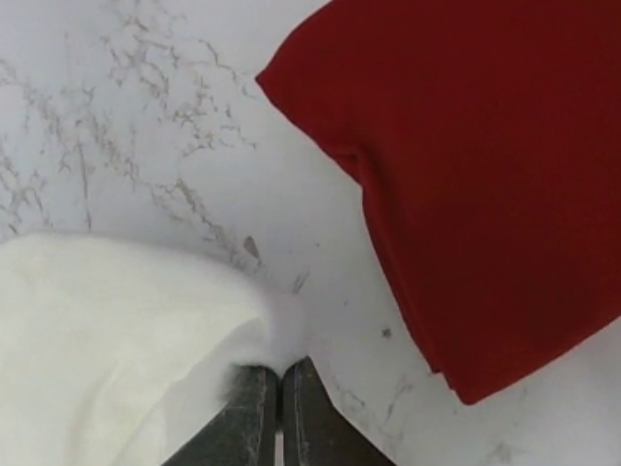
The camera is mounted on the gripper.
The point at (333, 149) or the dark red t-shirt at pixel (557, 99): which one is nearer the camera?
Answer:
The dark red t-shirt at pixel (557, 99) is closest.
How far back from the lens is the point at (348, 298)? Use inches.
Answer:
13.0 inches, roughly.
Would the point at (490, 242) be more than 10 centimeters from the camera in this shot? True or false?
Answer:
true
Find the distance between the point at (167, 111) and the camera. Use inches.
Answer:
I'd estimate 16.7 inches.
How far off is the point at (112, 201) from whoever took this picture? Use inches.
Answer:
16.6 inches, roughly.
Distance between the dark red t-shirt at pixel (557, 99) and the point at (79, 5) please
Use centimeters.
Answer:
About 37.3 centimeters.
